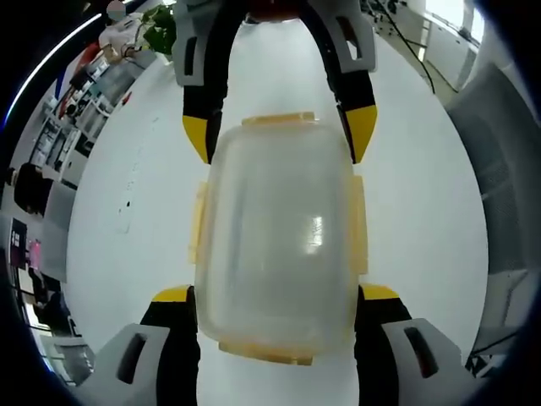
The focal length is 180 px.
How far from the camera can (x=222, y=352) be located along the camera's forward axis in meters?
0.150

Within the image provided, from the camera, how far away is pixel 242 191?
16.1cm

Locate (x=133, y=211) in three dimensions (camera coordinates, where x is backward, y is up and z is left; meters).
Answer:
(-0.247, -0.013, 0.252)

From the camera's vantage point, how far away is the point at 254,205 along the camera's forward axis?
156mm

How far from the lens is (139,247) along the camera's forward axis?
0.220 metres

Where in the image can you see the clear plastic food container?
[278,254]

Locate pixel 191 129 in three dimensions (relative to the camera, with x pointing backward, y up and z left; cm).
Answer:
(-11.4, 5.4, 6.2)

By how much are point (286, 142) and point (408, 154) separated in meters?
0.160

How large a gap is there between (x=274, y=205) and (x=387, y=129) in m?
0.187

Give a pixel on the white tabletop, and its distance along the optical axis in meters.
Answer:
[127,220], 0.246 meters

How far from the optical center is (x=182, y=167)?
0.245 m

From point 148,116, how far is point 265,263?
479mm

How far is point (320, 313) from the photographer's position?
118 millimetres

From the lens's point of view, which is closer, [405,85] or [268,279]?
[268,279]

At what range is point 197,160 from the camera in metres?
0.241

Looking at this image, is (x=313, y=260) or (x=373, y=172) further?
(x=373, y=172)

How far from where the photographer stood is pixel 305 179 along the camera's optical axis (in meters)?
0.155

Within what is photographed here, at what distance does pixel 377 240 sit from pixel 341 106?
13.4 centimetres

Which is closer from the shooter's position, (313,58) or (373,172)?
(373,172)

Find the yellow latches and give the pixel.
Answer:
(360, 227)
